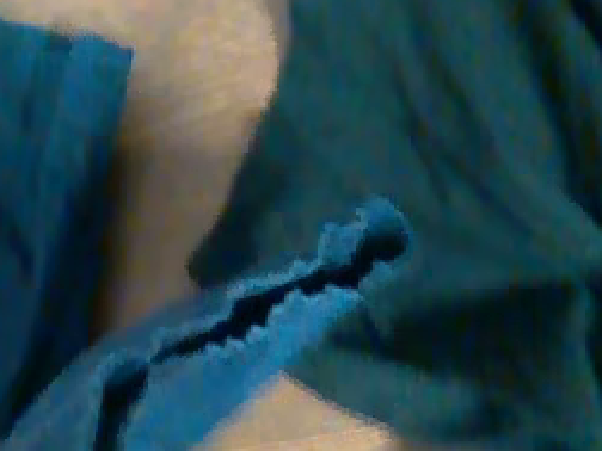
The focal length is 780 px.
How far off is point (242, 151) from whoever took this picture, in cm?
36.3 centimetres
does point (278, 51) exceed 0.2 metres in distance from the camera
yes
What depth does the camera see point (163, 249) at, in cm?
35.6 centimetres
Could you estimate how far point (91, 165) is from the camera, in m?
0.358 metres
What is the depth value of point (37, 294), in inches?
13.6 inches
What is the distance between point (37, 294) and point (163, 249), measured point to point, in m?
0.063 metres
